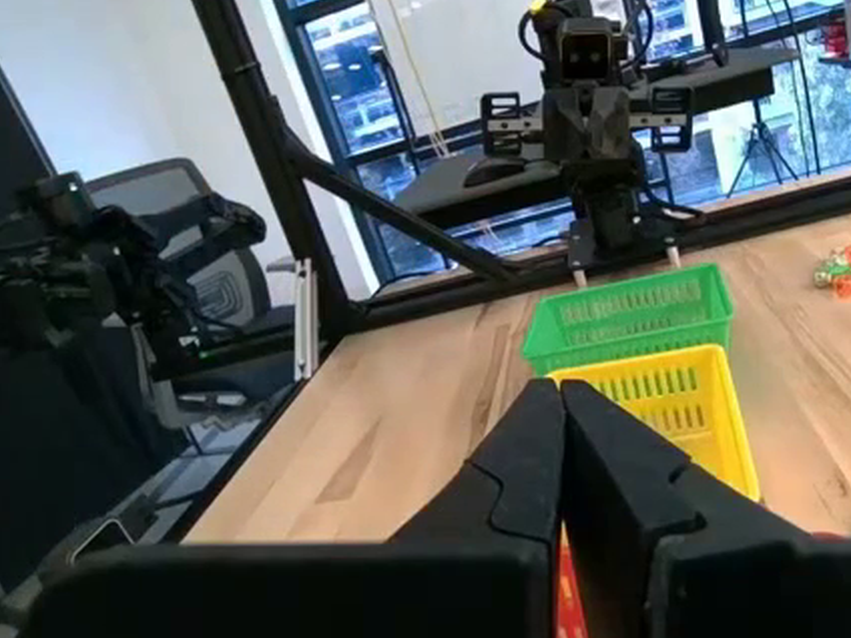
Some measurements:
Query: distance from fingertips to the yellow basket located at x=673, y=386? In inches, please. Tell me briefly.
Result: I'd put it at 12.6 inches.
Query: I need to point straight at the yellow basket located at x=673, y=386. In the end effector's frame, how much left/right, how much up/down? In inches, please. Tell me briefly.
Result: The gripper should go 3.7 inches right and 5.6 inches down.
